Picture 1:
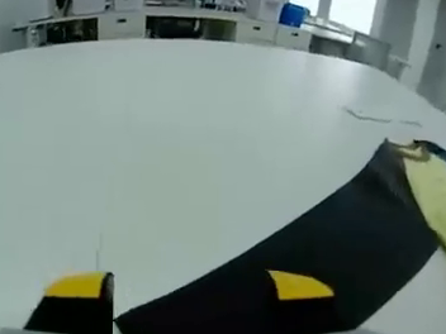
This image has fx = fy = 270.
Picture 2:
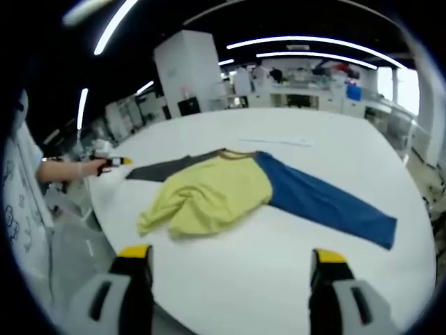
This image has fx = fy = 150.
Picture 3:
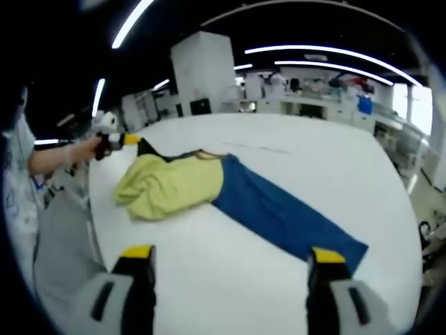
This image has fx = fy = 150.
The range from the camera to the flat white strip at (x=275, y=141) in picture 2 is 53 cm.
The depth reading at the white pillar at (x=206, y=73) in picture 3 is 230 cm.
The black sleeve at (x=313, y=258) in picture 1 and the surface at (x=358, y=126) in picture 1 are 35 cm apart.
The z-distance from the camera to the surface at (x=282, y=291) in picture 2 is 16 cm.
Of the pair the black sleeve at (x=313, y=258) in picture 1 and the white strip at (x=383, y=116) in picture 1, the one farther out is the white strip.
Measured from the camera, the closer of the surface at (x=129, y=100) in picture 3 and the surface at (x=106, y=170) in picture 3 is the surface at (x=106, y=170) in picture 3.
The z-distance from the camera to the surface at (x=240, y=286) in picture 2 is 18 cm.
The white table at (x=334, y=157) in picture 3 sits 40 cm from the camera.
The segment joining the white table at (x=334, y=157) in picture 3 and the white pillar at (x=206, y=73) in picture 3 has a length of 288 cm.
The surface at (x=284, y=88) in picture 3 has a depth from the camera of 213 cm.
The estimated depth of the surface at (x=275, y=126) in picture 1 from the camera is 39 cm.
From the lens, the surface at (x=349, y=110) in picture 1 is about 51 cm away.
